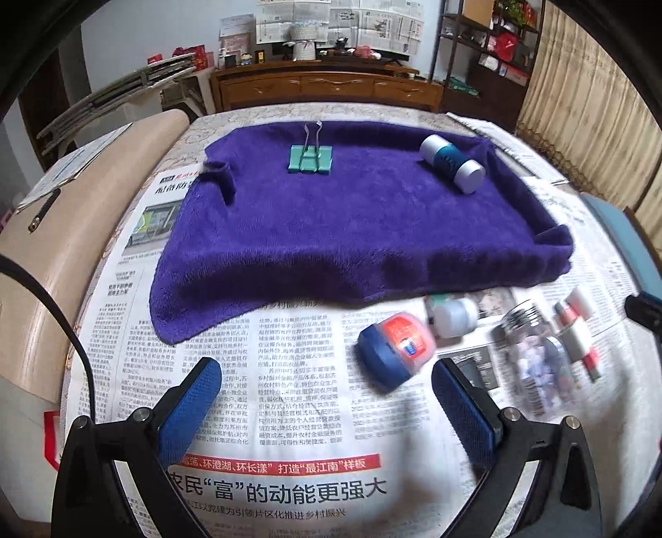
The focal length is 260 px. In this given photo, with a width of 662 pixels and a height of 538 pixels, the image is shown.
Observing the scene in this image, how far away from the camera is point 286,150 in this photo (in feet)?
0.841

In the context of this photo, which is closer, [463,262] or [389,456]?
[389,456]

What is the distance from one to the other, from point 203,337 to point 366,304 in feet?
0.344

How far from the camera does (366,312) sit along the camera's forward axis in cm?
15.6

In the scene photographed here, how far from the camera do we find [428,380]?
0.436 ft

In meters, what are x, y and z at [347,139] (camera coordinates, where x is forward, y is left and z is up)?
(0.264, -0.024, 0.176)

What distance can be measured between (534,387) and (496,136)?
22.27 inches

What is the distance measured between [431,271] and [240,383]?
0.426ft

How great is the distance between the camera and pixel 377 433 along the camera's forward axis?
0.116 metres

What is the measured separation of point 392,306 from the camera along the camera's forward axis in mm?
159

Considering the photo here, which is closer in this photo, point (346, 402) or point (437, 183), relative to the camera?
point (346, 402)

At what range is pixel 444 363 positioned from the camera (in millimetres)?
98

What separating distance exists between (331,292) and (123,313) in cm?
15.9

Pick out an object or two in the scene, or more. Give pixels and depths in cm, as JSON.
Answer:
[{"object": "green binder clip", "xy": [310, 159], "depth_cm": 23.1}, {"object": "blue-and-orange jar", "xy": [395, 352], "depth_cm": 12.2}, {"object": "purple towel", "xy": [352, 224], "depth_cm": 19.5}]

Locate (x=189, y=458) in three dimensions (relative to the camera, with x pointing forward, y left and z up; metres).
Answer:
(0.101, 0.076, -0.094)

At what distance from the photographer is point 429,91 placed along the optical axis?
1.505 metres

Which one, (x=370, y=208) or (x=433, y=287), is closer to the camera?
(x=433, y=287)

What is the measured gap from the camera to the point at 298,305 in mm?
158
